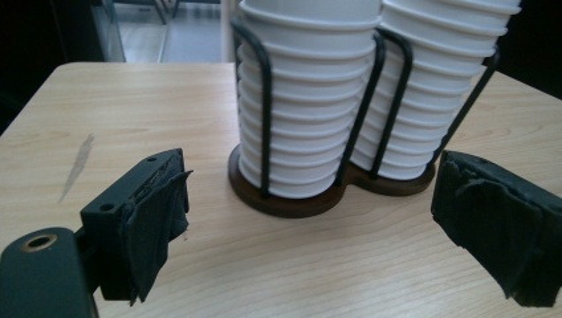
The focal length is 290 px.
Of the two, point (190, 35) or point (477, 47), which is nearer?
point (477, 47)

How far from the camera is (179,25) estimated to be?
2.963 m

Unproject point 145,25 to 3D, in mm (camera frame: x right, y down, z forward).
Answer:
(-1345, -1323, 2834)

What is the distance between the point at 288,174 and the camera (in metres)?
0.210

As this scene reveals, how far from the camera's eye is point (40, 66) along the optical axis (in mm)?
1114

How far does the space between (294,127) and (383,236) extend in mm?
113

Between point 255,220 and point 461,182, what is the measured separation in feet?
0.522

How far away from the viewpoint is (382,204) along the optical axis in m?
0.249

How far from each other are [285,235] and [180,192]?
135 mm

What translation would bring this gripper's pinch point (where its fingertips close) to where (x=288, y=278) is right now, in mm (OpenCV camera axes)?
(-5, 70, 72)

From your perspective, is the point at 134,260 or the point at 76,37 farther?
the point at 76,37

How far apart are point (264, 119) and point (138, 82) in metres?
0.290

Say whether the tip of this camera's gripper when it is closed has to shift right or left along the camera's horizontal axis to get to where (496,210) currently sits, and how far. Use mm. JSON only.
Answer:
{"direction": "right", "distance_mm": 48}

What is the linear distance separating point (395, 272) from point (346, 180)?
0.278ft

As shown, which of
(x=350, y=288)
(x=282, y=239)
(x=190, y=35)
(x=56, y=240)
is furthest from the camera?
(x=190, y=35)

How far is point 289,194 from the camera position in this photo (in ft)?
0.725

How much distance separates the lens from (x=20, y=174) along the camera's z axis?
9.17 inches

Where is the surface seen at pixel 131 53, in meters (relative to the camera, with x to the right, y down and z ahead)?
(-1.152, -0.817, 2.212)

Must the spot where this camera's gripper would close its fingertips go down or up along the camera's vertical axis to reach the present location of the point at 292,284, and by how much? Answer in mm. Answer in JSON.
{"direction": "down", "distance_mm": 72}

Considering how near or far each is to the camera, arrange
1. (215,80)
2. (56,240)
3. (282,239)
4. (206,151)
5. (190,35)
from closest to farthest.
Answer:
(56,240), (282,239), (206,151), (215,80), (190,35)

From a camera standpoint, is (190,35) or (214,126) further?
(190,35)

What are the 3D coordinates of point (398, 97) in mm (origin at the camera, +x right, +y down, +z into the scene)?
(86, -45, 211)

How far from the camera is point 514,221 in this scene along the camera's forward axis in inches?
2.77

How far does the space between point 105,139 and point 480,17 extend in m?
0.321

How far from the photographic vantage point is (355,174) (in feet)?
0.856

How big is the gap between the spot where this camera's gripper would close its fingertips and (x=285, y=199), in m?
0.114

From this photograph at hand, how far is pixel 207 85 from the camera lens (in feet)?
1.323
